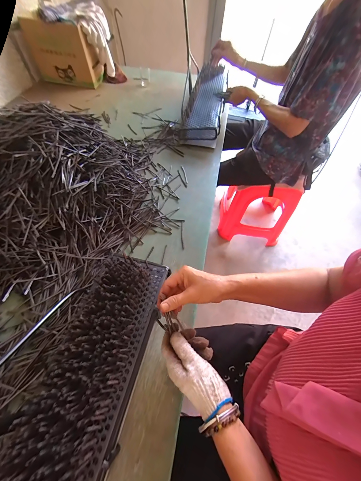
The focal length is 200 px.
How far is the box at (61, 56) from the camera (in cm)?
99.6
